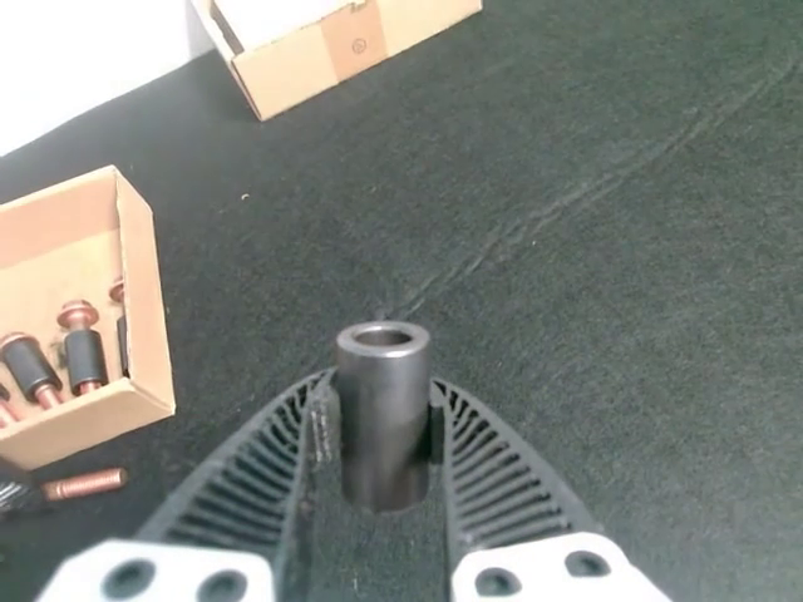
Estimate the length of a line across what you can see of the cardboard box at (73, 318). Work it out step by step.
Actual span ≈ 15.3 cm
Endpoints: (57, 184), (89, 446)
Span in the image = √((89 - 57)² + (446 - 184)²) = 264 px
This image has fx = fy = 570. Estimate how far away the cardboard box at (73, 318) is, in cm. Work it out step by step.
Distance = focal length · actual span / span in the image = 570 · 15.3 / 264 = 33.0 cm
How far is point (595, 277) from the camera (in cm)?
29.7
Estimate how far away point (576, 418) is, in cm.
26.3
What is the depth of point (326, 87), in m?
0.404
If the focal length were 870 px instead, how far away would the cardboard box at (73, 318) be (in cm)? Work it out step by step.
Distance = focal length · actual span / span in the image = 870 · 15.3 / 264 = 50.4 cm
